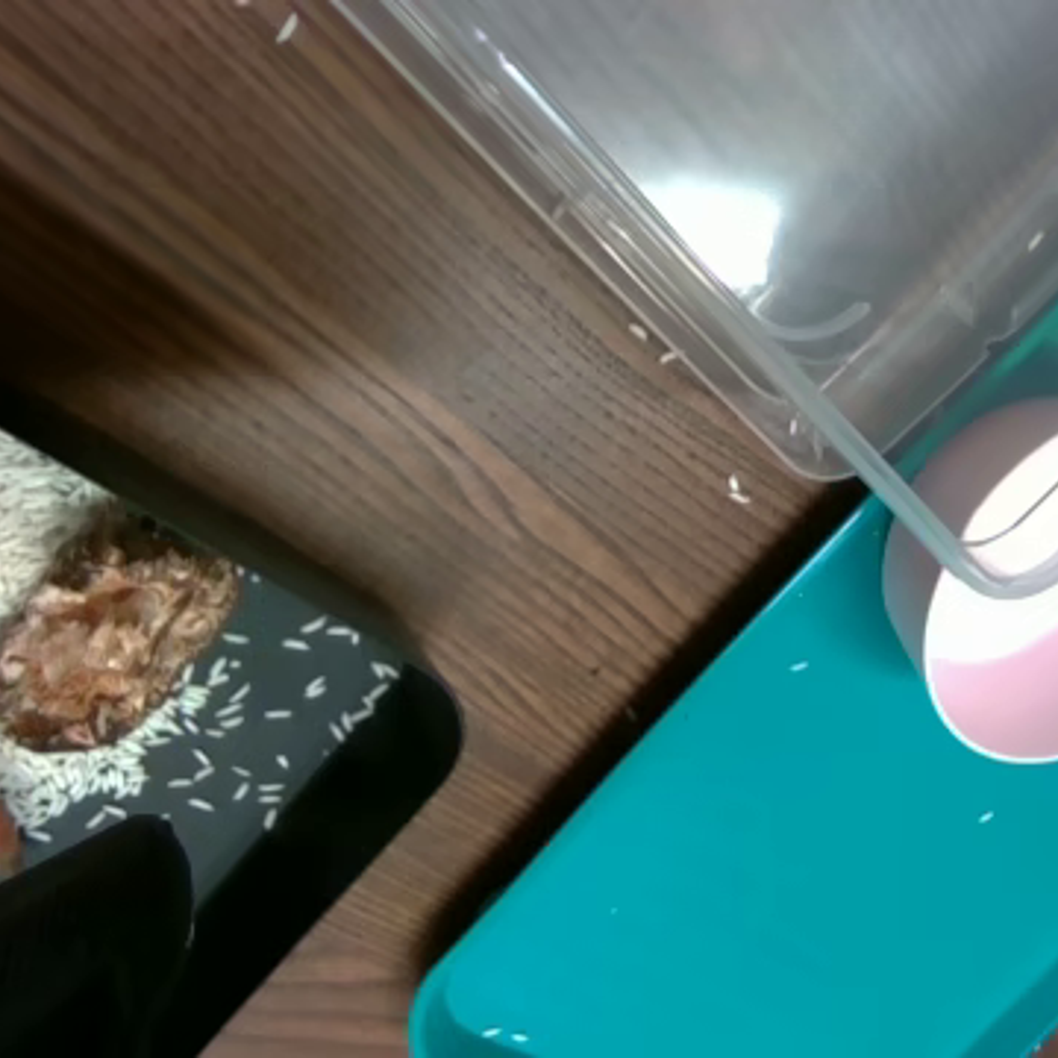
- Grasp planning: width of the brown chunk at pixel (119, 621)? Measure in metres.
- About 0.036 meters
